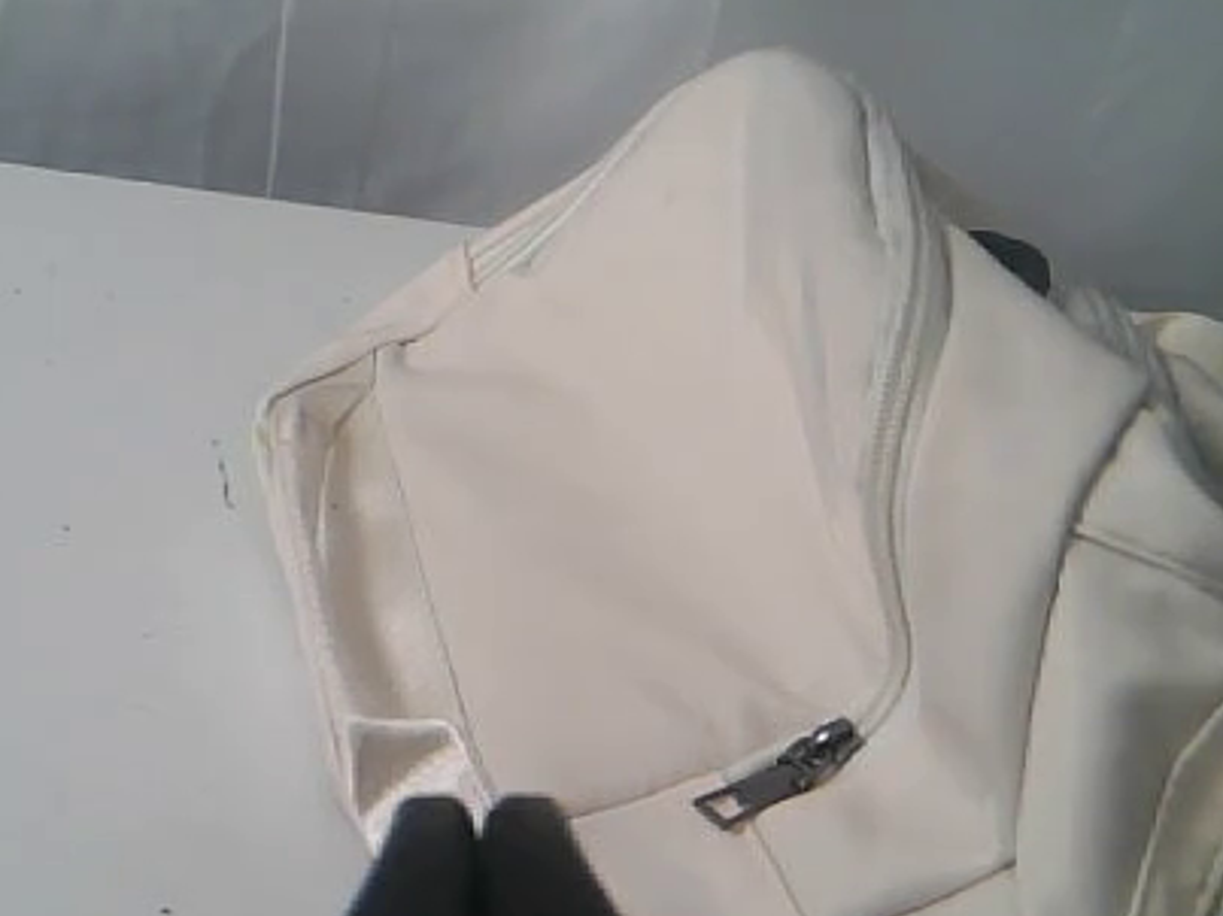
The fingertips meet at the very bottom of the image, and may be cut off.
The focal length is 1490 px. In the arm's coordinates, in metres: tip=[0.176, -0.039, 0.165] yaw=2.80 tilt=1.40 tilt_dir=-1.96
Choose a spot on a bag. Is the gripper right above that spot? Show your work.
Bag: pixel (948, 632)
Going straight down, the gripper lands: below the image
Offset right in the image ≈ 0.100 m
Offset up in the image ≈ 0.131 m
Image right, in the arm's axes = (cos(yaw), sin(yaw)) = (cos(2.80), sin(2.80)) = (-0.942, 0.335)
Image up, in the arm's axes = (-sin(yaw), cos(yaw)) = (-0.335, -0.942)
Move = offset right × image right + offset up × image up = 0.100 × (-0.942, 0.335) + 0.131 × (-0.335, -0.942) = (-0.138, -0.090) m
Target = tip + move = (0.176, -0.039) + (-0.138, -0.090) = (0.038, -0.129) m
Length of the move = √((-0.138)² + (-0.090)²) = 0.165 m
Lined up (within 0.02 m)? 0.165 ≥ 0.02, so no
